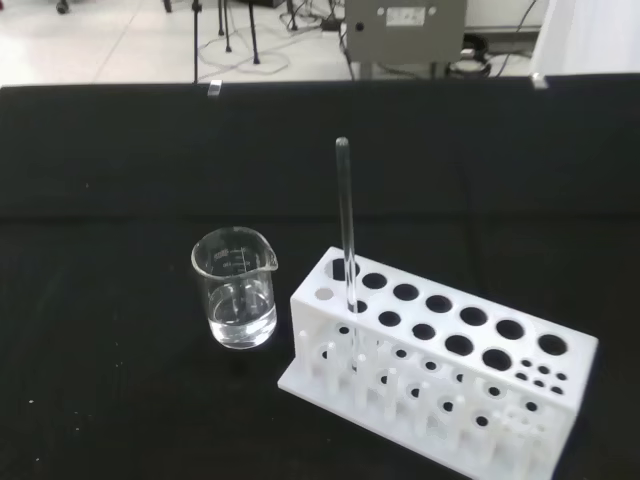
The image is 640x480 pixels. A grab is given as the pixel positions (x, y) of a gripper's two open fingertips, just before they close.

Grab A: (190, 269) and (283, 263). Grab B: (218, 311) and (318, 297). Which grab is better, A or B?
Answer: A

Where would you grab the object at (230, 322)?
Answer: [[186, 286], [286, 266]]

